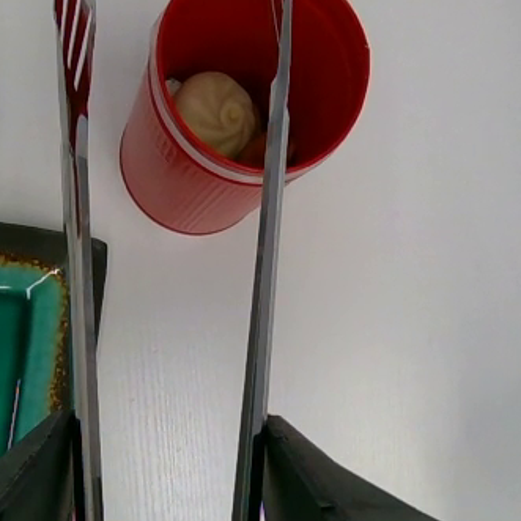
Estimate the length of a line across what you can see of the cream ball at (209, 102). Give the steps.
Real size ~ 5.4 cm
Endpoints: (186, 79), (249, 141)
Size in pixels = sqrt((249 - 186)**2 + (141 - 79)**2) = 88 px
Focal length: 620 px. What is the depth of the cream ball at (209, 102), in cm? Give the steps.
Distance from the camera = focal length * real size / size in pixels = 620 * 5.4 / 88 = 38.0 cm
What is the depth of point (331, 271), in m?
0.453
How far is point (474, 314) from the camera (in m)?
0.478
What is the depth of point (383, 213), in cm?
46.3
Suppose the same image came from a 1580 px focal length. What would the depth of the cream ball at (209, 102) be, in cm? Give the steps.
Distance from the camera = focal length * real size / size in pixels = 1580 * 5.4 / 88 = 97.0 cm
